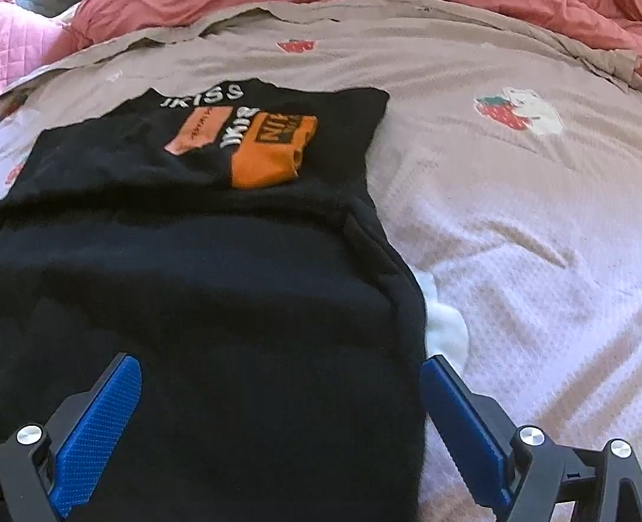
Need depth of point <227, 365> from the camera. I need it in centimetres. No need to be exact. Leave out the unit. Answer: 16
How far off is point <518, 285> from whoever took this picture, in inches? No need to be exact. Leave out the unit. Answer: 7
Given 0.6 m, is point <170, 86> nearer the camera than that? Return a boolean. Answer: true
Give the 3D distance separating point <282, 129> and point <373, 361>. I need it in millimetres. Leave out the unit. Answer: 205
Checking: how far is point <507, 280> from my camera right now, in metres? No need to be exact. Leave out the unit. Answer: 0.19
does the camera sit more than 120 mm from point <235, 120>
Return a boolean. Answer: true
